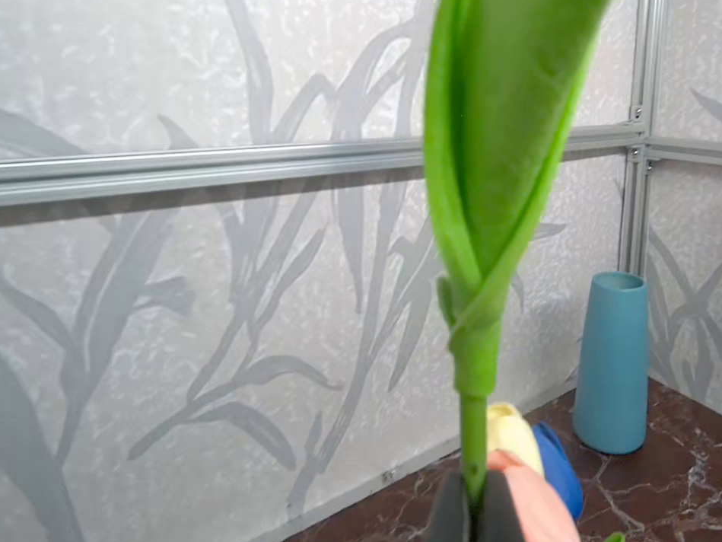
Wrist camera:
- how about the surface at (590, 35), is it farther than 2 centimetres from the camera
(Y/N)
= Y
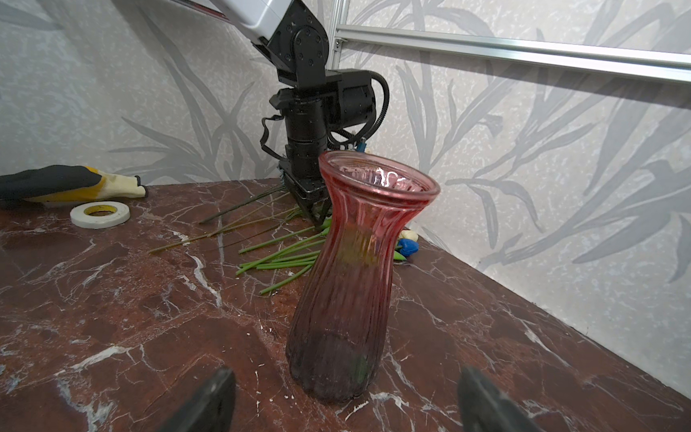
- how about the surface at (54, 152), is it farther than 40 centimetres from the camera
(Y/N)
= Y
